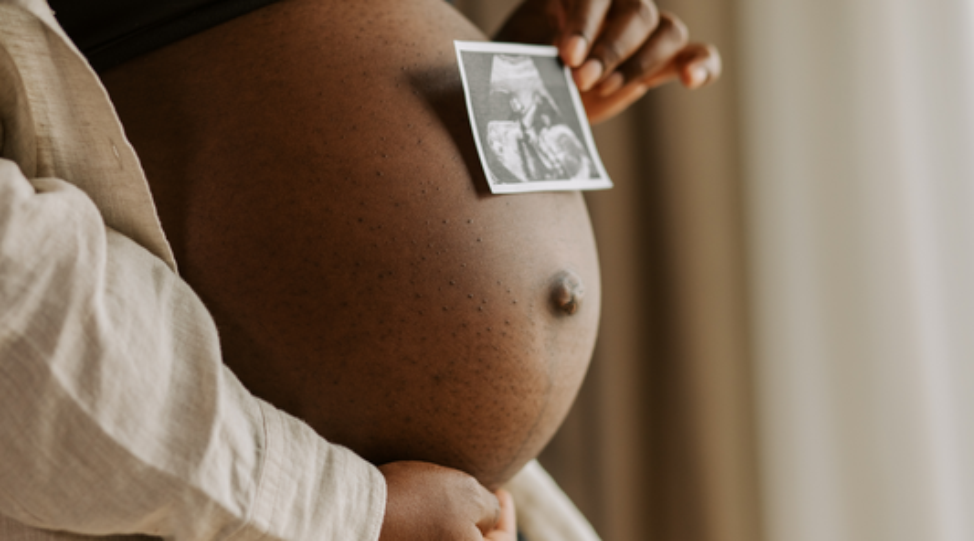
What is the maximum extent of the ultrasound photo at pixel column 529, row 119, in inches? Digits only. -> 4.3
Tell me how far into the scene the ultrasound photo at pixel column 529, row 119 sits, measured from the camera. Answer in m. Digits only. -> 0.593
